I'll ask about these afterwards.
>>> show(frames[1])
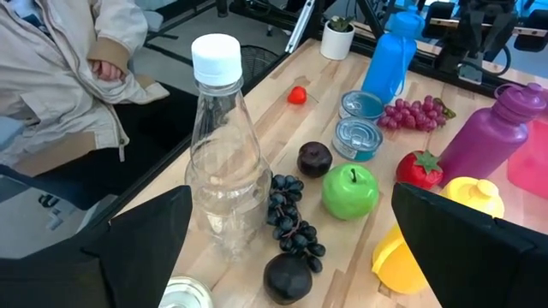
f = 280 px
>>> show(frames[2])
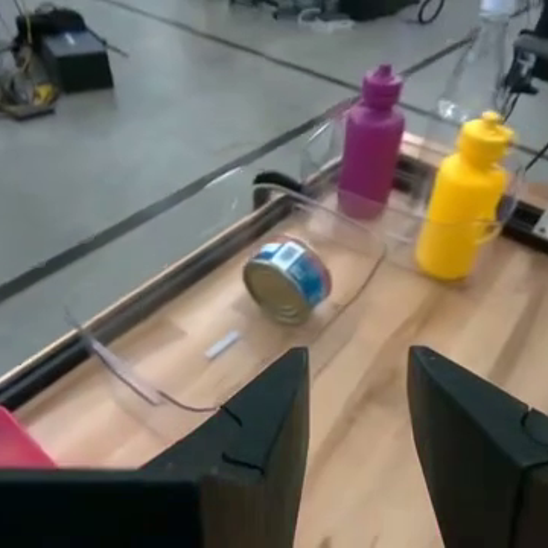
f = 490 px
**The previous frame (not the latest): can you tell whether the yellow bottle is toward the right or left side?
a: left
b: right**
b

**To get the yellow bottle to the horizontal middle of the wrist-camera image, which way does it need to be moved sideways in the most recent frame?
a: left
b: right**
a

